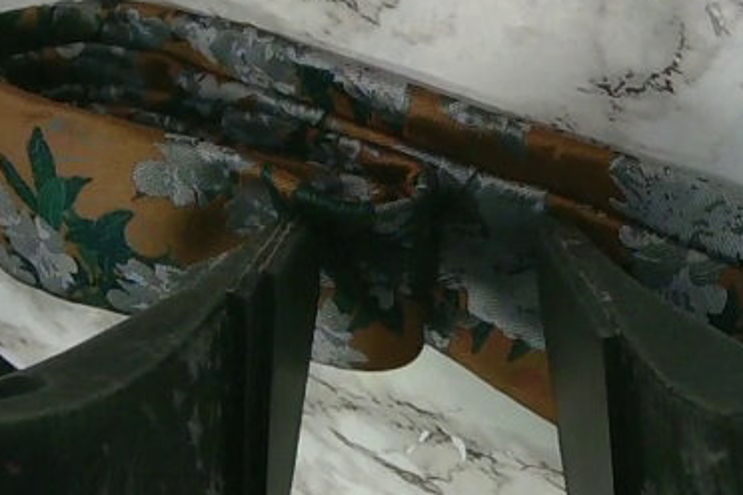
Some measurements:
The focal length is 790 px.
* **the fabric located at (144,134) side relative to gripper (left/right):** left
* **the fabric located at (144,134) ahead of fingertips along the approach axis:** 1.0 cm
